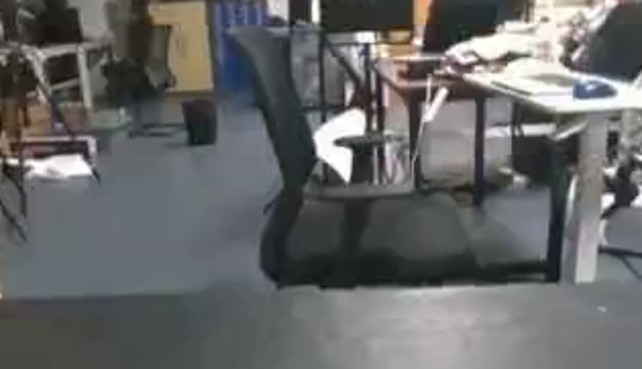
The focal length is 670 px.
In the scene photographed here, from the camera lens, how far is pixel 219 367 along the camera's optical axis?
1.612 feet

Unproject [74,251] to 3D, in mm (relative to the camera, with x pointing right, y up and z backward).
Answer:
(-1212, -329, -3172)

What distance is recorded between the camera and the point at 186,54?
681.6 centimetres

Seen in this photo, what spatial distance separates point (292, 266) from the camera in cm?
167.9

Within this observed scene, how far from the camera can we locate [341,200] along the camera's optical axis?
154.5cm

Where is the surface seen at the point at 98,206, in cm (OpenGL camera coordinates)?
(-131.4, -13.4, -384.9)

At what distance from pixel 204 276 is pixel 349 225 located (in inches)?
53.93

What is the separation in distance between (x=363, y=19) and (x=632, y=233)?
1.308m

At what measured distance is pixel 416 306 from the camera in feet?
1.886

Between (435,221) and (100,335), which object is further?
(435,221)

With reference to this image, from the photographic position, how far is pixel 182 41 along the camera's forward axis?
6.786 metres

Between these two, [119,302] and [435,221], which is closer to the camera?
[119,302]

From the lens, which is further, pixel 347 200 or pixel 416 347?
pixel 347 200

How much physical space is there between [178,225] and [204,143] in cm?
198.7

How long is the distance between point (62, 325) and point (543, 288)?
433 mm

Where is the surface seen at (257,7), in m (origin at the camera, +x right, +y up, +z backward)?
(-0.647, 1.752, -6.790)

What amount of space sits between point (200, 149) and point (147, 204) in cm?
139.9

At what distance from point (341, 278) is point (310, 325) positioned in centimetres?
112.6

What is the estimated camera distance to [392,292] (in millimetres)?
604

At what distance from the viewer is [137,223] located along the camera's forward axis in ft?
11.677

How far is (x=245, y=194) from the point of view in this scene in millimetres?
3943
